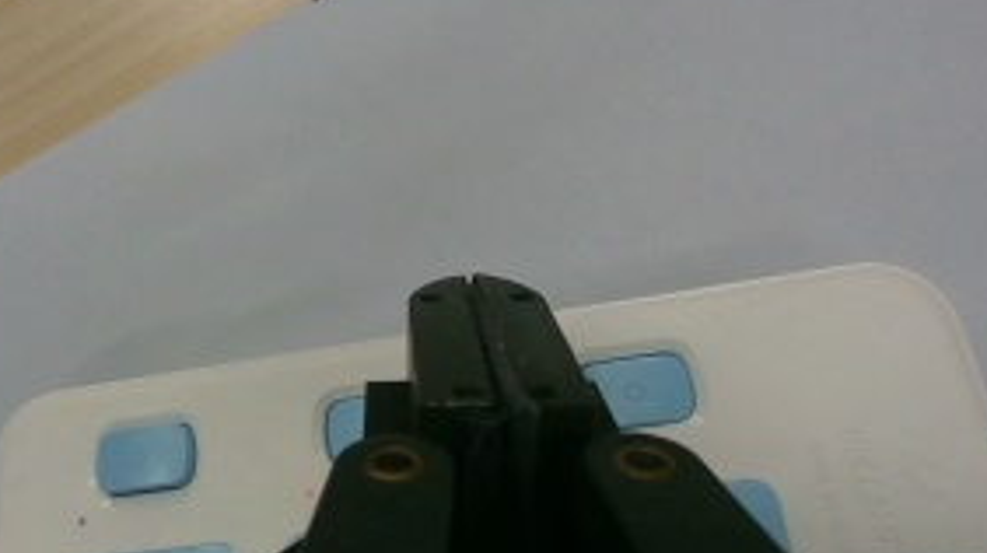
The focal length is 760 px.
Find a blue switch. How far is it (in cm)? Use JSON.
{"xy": [148, 453], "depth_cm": 13.2}
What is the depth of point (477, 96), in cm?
18.1
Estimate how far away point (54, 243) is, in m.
0.192
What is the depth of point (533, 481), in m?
0.076
